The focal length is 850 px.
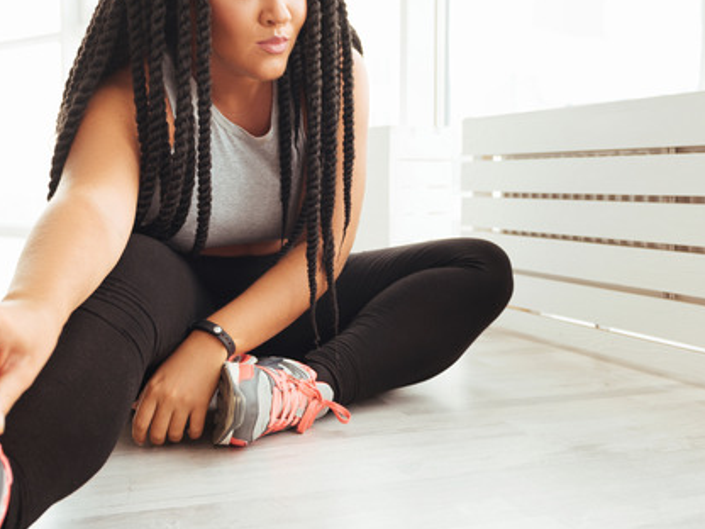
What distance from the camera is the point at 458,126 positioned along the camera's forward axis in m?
2.78

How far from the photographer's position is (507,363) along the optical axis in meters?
1.64

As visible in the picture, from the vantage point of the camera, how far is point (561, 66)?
2.36 m

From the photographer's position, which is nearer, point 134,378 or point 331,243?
point 134,378

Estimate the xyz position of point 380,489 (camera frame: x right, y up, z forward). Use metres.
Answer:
(0.03, -0.25, 0.95)

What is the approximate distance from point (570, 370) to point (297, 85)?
30.4 inches

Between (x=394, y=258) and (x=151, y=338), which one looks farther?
(x=394, y=258)

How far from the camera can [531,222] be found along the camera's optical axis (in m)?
1.91

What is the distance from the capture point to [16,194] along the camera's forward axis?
528cm

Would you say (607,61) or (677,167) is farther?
(607,61)

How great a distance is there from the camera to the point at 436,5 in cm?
290

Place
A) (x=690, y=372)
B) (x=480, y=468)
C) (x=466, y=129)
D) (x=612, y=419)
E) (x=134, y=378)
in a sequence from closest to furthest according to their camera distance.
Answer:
(x=134, y=378) < (x=480, y=468) < (x=612, y=419) < (x=690, y=372) < (x=466, y=129)

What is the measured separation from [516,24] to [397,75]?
0.53 m

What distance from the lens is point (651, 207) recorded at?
159cm

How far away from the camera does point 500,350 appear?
5.84ft

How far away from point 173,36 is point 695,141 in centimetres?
95

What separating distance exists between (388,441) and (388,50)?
221cm

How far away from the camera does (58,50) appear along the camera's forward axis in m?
4.85

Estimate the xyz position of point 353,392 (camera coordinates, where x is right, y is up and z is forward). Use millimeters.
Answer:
(1, -182, 1217)

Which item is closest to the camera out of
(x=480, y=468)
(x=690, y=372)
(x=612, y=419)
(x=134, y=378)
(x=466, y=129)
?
(x=134, y=378)

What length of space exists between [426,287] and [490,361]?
448mm

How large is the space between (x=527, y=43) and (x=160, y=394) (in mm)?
1856

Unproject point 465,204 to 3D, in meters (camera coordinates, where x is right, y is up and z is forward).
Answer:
(0.28, 0.15, 2.13)
